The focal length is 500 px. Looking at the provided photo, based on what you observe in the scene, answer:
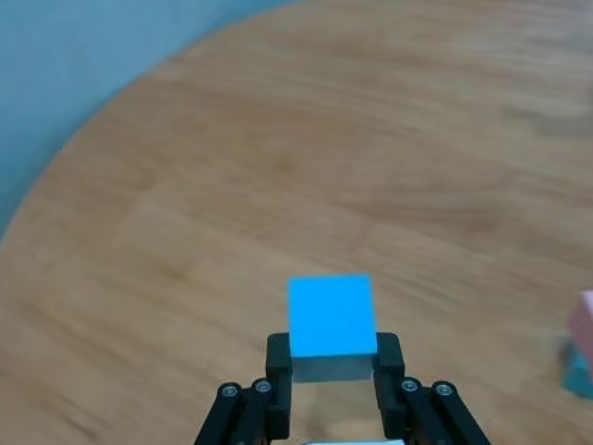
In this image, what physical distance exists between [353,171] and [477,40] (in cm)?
17.8

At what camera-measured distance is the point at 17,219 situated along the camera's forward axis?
1.268 feet

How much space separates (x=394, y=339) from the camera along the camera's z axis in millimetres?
169

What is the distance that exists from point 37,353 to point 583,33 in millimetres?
472

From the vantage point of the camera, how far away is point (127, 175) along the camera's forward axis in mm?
397

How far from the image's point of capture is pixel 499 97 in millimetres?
378

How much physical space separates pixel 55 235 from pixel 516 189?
32.6cm

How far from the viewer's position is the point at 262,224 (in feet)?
1.13

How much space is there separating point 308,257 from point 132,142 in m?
0.20

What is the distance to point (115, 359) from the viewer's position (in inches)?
11.79

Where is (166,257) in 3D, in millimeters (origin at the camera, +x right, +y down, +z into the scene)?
(-88, 24, 340)

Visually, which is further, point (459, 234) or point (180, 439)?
point (459, 234)

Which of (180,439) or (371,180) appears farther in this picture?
(371,180)

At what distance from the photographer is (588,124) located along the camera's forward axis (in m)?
0.35

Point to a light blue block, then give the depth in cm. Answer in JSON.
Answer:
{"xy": [331, 316], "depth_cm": 16.9}

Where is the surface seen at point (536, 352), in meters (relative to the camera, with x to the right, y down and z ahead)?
(0.125, 0.068, 0.260)

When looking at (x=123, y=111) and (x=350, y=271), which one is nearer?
(x=350, y=271)

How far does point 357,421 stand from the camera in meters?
0.26
